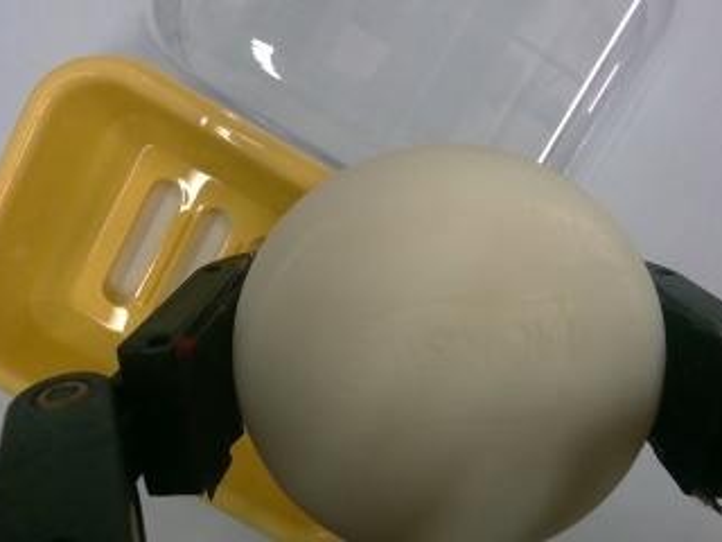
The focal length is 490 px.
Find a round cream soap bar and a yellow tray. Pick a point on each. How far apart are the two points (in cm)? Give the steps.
Round cream soap bar: pixel (450, 335), depth ≈ 6.7 cm
Yellow tray: pixel (145, 186), depth ≈ 14.6 cm
Difference in the image plane ≈ 8.8 cm
Depth difference = 14.6 - 6.7 = 7.9 cm
Straight-line distance = √(difference in the image plane² + depth difference²) = √(8.8² + 7.9²) = 11.8 cm
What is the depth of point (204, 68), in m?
0.152
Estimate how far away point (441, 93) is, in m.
0.151
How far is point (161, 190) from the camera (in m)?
0.146
